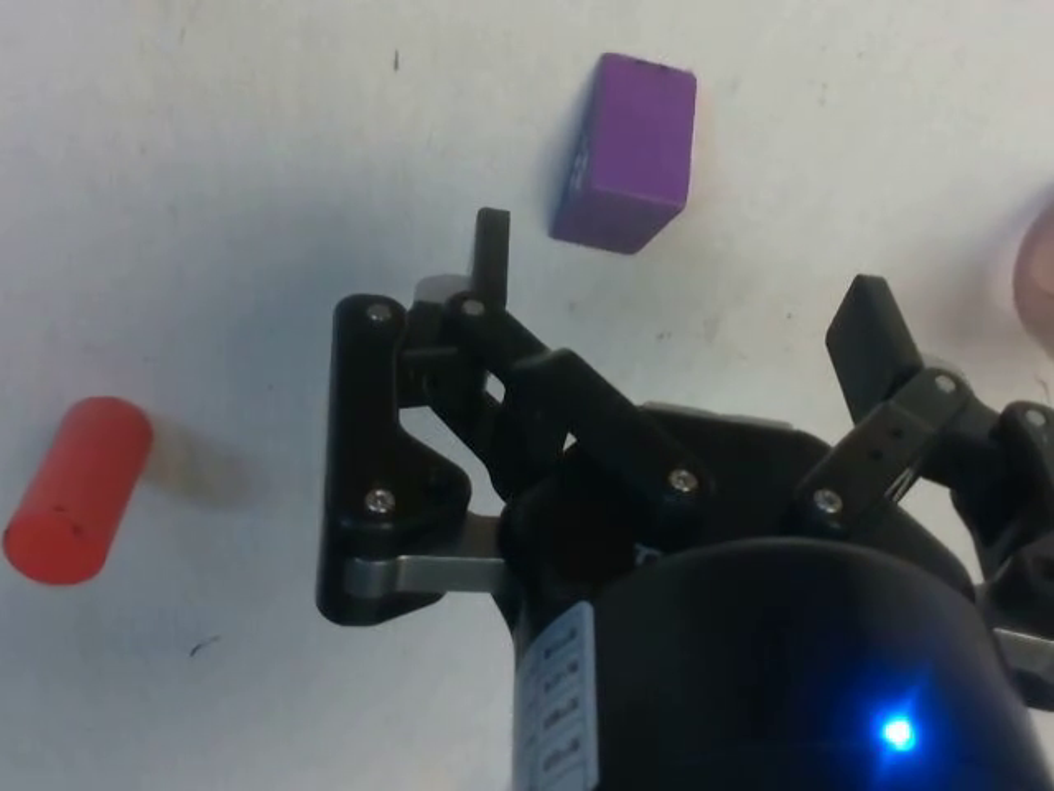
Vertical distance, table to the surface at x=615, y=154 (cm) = 2
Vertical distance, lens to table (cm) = 29
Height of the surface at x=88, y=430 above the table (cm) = 2
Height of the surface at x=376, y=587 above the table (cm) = 18
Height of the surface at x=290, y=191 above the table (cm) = 0
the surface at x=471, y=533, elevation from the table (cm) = 17
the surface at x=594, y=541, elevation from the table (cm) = 19
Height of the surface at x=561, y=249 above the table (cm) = 0
